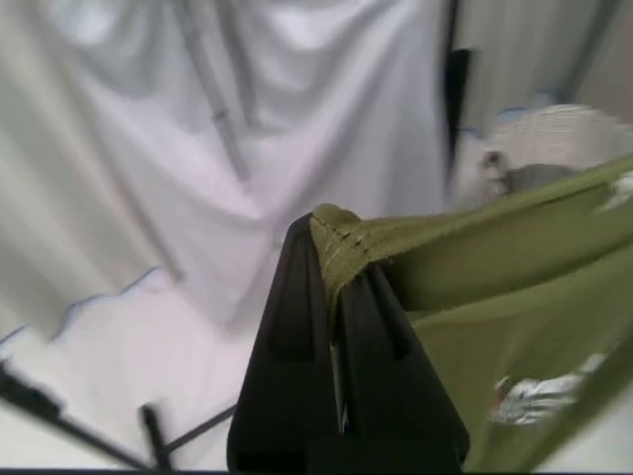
Prompt: Say the depth of the spot at column 123, row 82. [inches] Format: JSON
Response: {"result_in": 18.2}

Prompt: Could you estimate how far the spot at column 4, row 434 is from the camera (inches)? Format: JSON
Response: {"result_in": 42.4}

Prompt: Hey, which is nearer the camera, the spot at column 1, row 253 or the spot at column 483, row 118? Format: JSON
Response: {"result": "spot at column 1, row 253"}

Prompt: farther from camera: the spot at column 125, row 263 than the spot at column 145, row 413? Format: JSON
Response: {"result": true}

Prompt: Check: the spot at column 616, row 437 nearer than 80 inches to camera? Format: JSON
Response: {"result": true}

